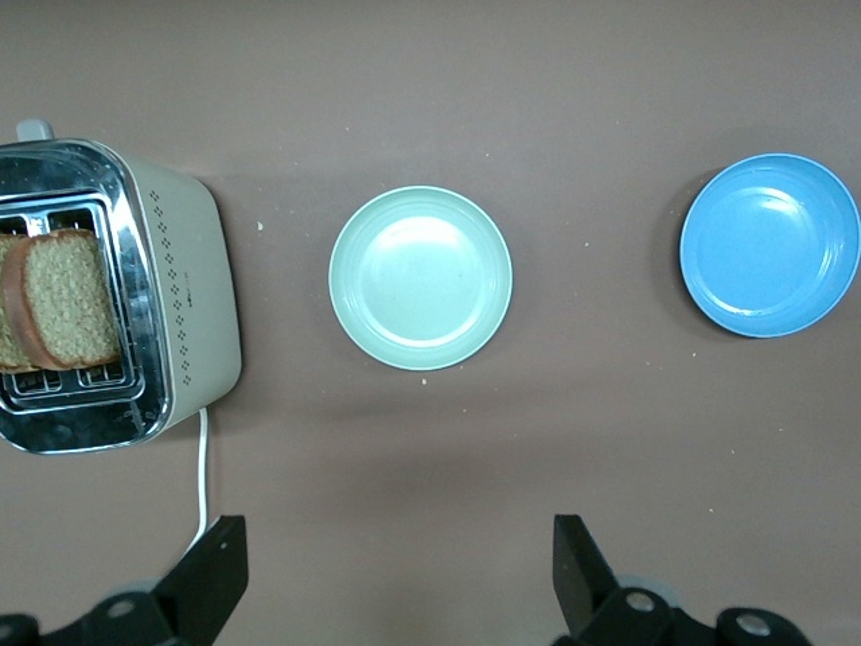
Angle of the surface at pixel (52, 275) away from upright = 14 deg
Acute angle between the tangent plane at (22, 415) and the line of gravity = 87 deg
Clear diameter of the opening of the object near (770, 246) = 18.1 cm
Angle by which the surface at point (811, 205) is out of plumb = 79 deg
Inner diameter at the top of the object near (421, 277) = 18.5 cm
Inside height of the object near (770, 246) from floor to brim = 1.5 cm
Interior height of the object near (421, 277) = 1.6 cm
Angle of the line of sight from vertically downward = 6 deg
